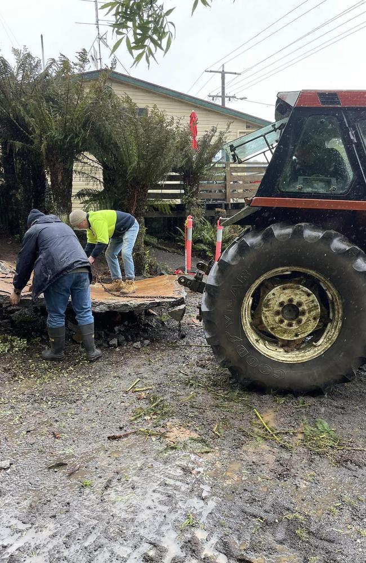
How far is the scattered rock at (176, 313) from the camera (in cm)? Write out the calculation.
Edges: (168, 313), (185, 313)
Physical size ≈ 20.0 cm
Size in pixels = 185 - 168 = 17 px
Focal length ≈ 400 px
Distance = focal length × physical size / size in pixels = 400 × 20.0 / 17 = 470.6 cm
